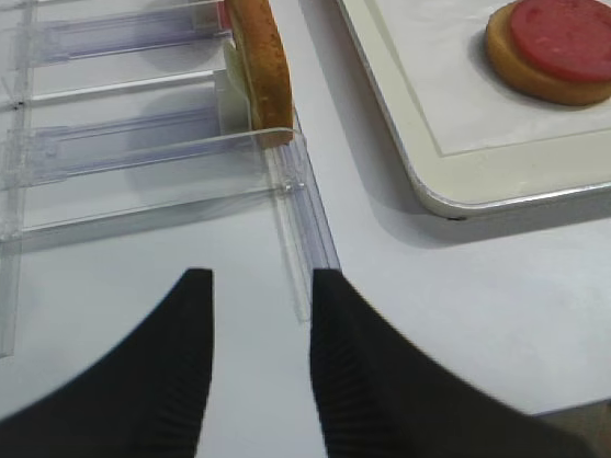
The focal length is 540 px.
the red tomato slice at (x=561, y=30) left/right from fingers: right by 20.0 centimetres
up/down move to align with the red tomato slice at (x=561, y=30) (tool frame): up by 3.3 centimetres
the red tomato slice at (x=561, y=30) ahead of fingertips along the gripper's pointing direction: 26.7 centimetres
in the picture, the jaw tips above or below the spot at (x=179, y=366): above
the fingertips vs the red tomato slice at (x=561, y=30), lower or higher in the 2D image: lower
